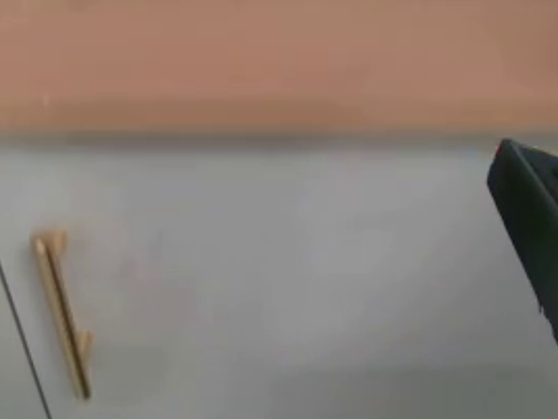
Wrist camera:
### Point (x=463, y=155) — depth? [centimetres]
31.7 cm

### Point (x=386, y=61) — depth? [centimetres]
30.2 cm

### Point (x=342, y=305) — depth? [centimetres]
40.2 cm

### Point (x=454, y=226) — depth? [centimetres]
35.6 cm

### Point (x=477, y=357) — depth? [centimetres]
45.9 cm

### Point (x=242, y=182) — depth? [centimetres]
31.7 cm

